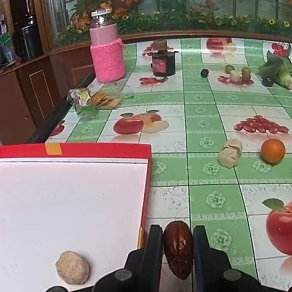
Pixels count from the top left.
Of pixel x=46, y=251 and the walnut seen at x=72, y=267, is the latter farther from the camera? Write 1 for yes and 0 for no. 0
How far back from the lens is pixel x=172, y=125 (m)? 0.352 metres
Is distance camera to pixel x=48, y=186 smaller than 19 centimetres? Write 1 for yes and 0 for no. 0
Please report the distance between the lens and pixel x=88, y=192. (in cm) 24.9 centimetres
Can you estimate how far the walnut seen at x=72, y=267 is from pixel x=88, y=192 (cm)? 10.2 centimetres
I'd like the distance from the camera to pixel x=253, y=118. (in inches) 13.7 inches
